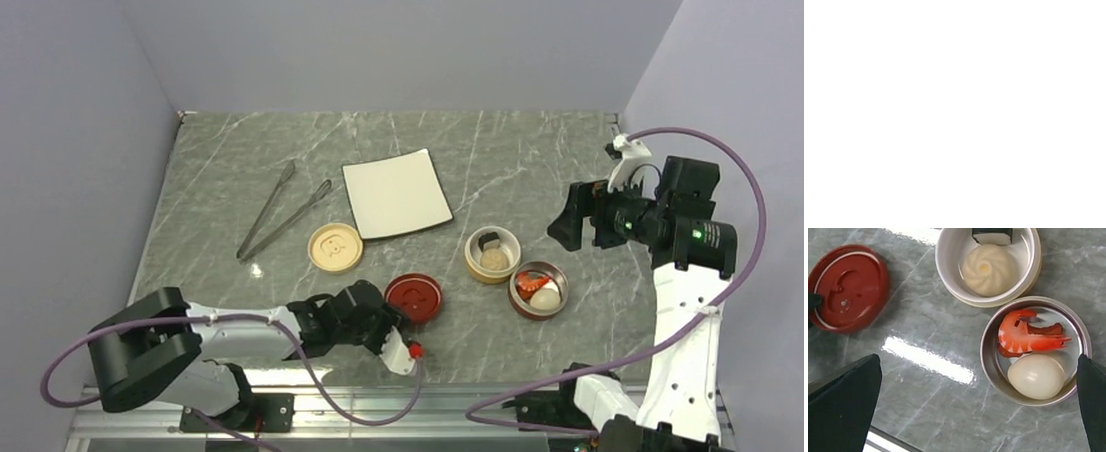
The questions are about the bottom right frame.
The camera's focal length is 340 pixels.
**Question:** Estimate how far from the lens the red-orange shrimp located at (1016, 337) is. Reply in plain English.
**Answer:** Around 35.7 centimeters.

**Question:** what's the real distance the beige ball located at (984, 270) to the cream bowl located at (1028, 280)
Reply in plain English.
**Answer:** It's about 5.0 centimeters.

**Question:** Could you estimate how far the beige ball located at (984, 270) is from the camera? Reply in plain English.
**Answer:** Estimated at 36.6 centimeters.

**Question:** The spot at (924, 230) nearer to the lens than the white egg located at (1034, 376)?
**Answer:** no

